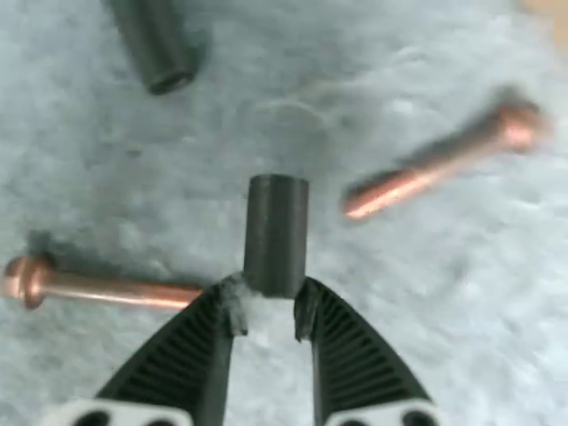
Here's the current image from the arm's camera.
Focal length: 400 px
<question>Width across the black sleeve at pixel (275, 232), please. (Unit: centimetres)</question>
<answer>1.7 cm.</answer>
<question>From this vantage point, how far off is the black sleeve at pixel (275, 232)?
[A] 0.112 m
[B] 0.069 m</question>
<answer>[A] 0.112 m</answer>
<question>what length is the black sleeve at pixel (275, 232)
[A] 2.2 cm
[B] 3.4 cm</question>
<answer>[B] 3.4 cm</answer>
